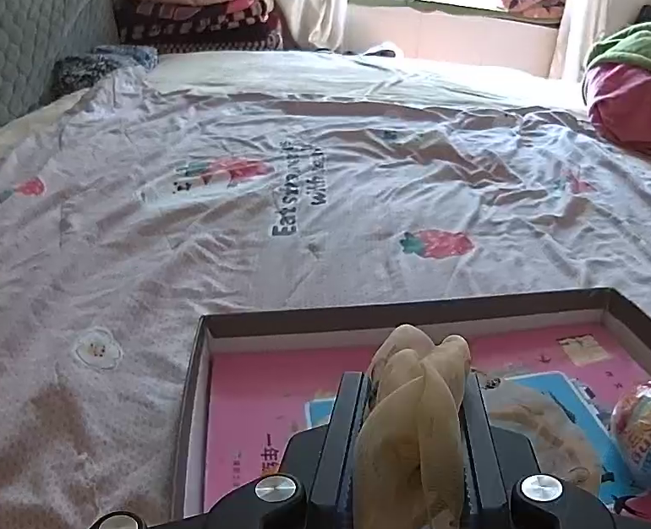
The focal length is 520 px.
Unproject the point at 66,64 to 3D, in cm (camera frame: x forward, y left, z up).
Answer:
(114.2, 67.7, 49.0)

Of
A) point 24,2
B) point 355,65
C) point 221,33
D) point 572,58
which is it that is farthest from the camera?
point 572,58

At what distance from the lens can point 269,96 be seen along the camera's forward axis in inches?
36.20

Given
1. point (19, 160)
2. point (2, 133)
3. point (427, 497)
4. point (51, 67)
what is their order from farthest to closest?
point (51, 67), point (2, 133), point (19, 160), point (427, 497)

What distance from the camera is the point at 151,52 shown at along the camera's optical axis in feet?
4.63

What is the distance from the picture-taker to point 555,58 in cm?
274.3

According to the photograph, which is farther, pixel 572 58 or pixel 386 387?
pixel 572 58

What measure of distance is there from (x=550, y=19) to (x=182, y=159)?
281.0 centimetres

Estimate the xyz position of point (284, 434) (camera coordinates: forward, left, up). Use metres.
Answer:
(0.278, 0.025, -0.094)

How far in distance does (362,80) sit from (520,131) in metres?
0.53

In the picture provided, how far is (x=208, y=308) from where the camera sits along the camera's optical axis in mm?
389

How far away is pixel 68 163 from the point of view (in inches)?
23.70

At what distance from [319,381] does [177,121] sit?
1.923 ft

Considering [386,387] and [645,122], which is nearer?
[386,387]

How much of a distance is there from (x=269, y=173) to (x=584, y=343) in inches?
16.00

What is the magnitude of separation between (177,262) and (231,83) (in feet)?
2.77

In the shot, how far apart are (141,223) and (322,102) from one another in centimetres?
48.7

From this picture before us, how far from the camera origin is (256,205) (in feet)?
1.75

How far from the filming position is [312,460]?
9.0cm

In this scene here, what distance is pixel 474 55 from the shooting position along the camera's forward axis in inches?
108.49

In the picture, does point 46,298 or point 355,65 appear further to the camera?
point 355,65

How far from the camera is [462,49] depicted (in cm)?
273.8

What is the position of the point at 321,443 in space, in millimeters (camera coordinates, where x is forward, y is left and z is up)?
(94, 1, -33)
